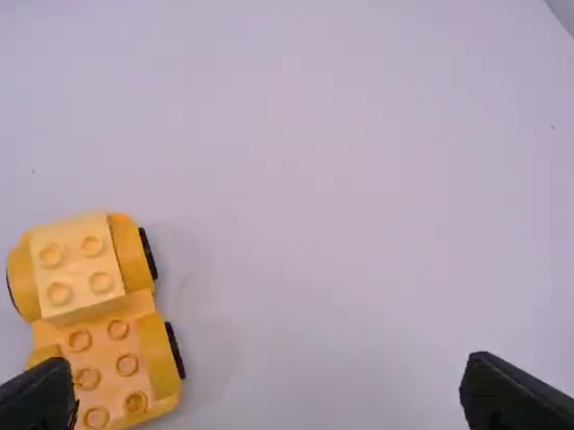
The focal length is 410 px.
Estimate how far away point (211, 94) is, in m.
0.260
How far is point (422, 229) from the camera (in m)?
0.247
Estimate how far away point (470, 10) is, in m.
0.342
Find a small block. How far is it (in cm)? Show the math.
Location: (76, 267)
Opposite edges: (64, 219), (123, 429)
Size in the image = sqrt((123 - 64)^2 + (429 - 219)^2) = 218 px
Physical size: about 9.1 cm
Depth = focal length * physical size / size in the image = 410 * 9.1 / 218 = 17.1 cm
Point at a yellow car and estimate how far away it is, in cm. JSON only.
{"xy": [94, 339], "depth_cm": 17.2}
